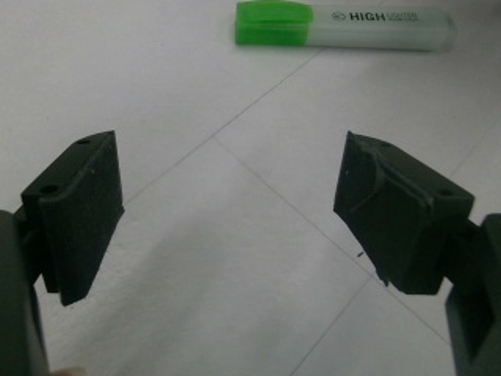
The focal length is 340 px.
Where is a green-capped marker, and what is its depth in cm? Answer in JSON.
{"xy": [276, 22], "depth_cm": 18.2}
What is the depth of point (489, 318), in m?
0.06
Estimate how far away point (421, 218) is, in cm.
7.6
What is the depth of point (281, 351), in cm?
12.5
